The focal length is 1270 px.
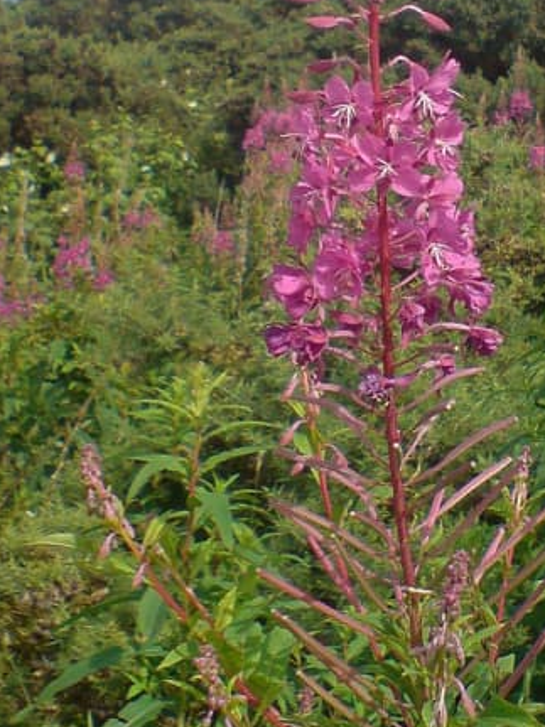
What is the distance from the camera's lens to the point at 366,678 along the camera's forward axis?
2.31 metres

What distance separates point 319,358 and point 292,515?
24 centimetres

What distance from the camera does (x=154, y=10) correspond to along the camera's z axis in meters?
19.3

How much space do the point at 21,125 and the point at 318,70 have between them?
1313cm

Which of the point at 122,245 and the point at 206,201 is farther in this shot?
the point at 206,201

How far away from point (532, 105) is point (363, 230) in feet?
28.3

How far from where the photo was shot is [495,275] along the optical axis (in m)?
5.75

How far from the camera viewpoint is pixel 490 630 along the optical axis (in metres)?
2.01

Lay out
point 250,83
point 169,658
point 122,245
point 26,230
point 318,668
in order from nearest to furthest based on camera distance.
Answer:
point 169,658
point 318,668
point 122,245
point 26,230
point 250,83

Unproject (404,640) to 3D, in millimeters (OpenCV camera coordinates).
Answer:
(199, 410, 1955)

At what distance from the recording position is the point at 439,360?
76.8 inches

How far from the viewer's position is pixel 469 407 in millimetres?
4030

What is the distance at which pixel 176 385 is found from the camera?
341 centimetres

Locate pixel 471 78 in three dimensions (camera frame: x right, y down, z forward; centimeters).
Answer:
(181, -260, 1133)

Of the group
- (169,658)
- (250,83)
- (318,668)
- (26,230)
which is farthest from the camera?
(250,83)

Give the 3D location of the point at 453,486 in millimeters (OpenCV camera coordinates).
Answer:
(576, 389, 4090)

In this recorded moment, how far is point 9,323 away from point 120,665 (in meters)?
3.06

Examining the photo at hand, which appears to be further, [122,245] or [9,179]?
[9,179]

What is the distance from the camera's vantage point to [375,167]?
6.09ft

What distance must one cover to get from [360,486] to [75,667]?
129cm

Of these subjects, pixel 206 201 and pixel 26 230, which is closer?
pixel 26 230

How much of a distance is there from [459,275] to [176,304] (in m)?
3.30

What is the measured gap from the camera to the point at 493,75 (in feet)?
40.6
